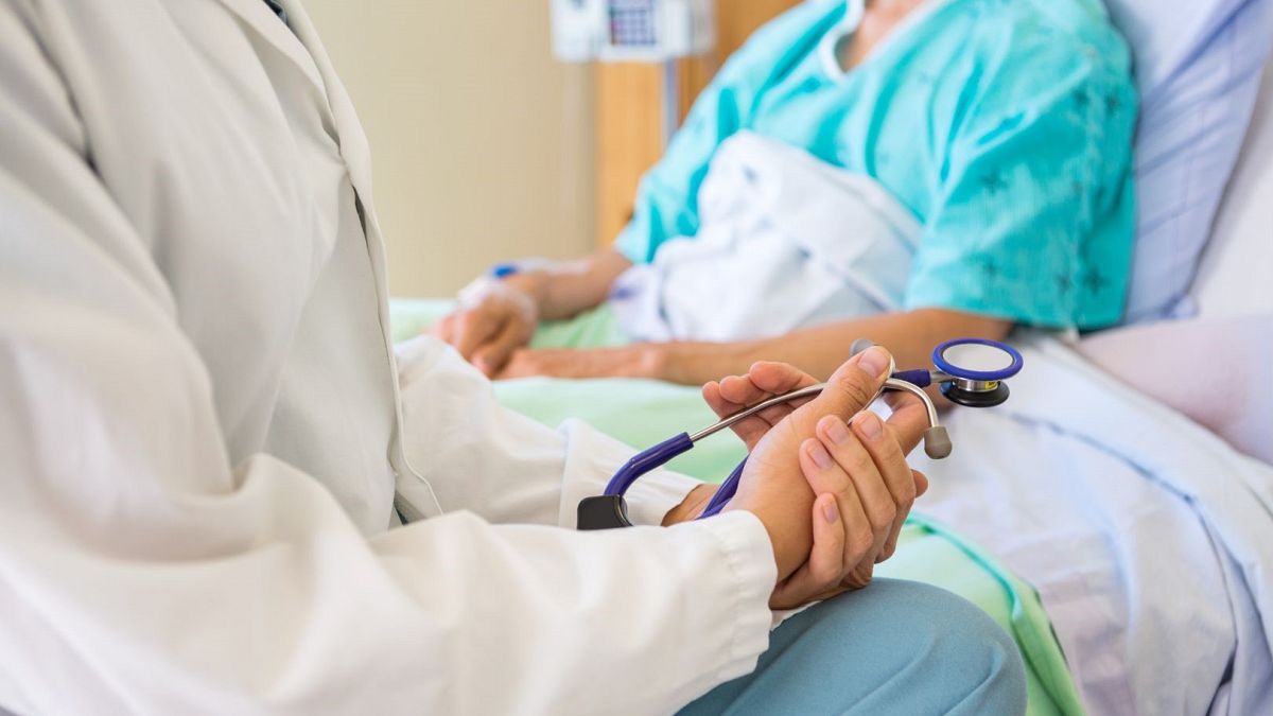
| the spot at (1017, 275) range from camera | 146 cm |
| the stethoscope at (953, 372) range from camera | 108 cm |
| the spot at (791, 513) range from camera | 99 cm |
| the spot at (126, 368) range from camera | 83 cm |
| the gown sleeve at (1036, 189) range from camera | 146 cm |
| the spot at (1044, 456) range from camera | 139 cm |
